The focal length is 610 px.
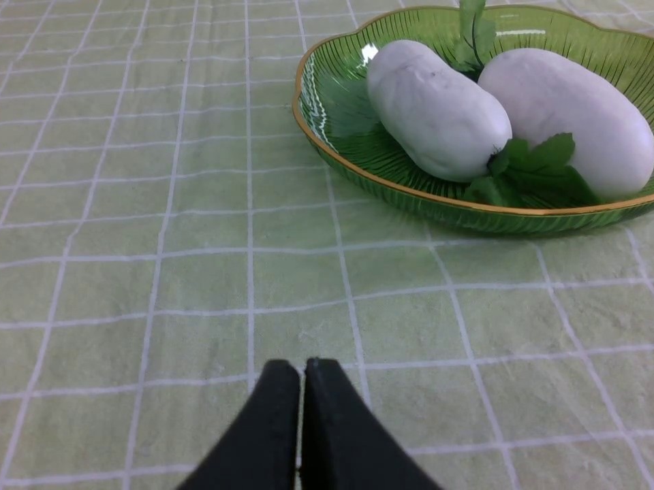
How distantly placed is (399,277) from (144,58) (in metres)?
0.305

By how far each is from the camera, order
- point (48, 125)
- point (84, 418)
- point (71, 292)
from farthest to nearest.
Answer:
point (48, 125), point (71, 292), point (84, 418)

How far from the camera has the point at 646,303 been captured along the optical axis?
29.2 centimetres

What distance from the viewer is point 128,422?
0.795ft

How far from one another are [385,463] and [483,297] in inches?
8.78

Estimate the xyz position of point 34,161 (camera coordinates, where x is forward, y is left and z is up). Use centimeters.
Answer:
(38.2, 18.5, 5.3)

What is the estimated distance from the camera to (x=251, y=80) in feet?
1.506

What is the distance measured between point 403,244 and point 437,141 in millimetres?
59

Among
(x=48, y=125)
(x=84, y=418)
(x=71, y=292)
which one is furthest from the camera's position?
(x=48, y=125)

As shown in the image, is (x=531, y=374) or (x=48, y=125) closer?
(x=531, y=374)

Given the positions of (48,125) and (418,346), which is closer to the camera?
(418,346)

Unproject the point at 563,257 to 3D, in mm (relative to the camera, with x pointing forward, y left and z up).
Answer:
(313, -116, -6)

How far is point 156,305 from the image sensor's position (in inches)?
11.35

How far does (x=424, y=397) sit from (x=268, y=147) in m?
0.202

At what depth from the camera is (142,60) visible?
0.483m

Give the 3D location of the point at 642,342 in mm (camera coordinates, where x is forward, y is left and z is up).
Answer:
(275, -135, -42)

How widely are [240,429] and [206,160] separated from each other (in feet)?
1.020

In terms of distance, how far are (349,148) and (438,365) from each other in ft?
0.542

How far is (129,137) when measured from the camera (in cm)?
40.2

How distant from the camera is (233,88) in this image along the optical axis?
0.451 m

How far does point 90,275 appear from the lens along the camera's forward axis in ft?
0.998

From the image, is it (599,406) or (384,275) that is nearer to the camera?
(599,406)

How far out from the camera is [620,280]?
30.3 centimetres
